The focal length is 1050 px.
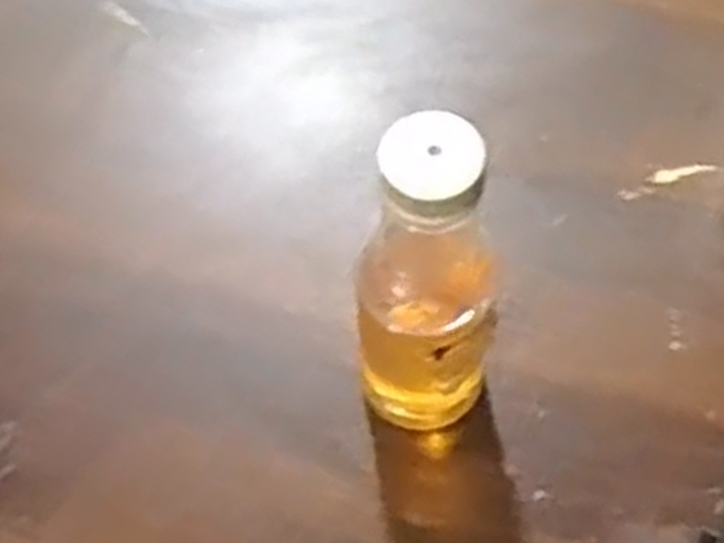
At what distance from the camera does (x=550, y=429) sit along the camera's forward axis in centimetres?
54.3

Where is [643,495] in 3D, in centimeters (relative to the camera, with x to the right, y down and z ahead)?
(13.7, 10.7, 52.7)

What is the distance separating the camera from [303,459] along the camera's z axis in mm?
545

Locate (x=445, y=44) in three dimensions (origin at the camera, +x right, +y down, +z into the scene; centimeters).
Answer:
(5.3, -14.5, 65.5)

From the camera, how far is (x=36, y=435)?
0.551 m

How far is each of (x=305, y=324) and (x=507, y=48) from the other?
0.215 metres

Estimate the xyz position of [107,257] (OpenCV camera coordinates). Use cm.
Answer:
(-14.5, -1.0, 60.1)

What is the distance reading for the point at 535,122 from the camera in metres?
0.623

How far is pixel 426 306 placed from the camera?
0.451m

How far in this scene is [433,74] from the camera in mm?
649

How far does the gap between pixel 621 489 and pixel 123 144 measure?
0.348 m

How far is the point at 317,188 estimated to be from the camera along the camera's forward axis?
62.5 cm

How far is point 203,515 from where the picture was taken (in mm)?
531

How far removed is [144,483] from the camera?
0.538 metres
